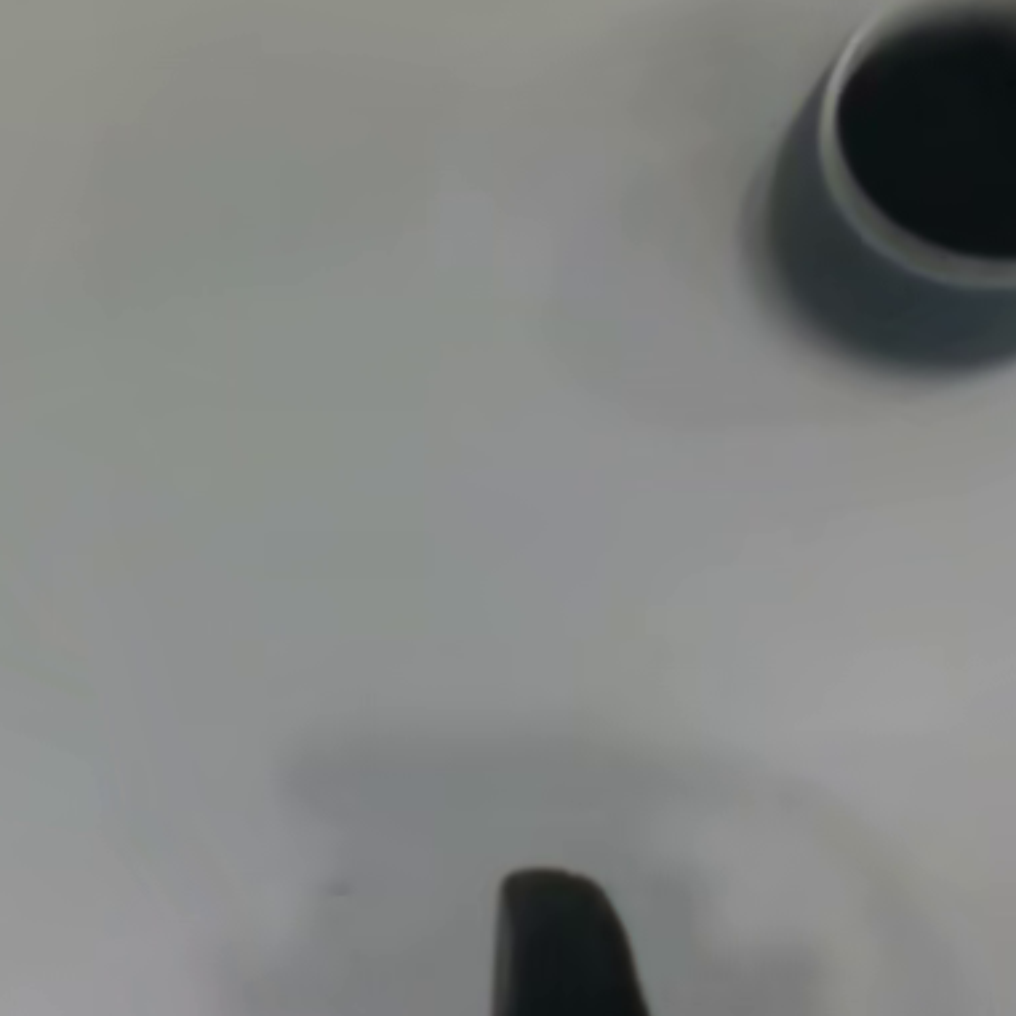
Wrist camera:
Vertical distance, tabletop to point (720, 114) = 0 cm
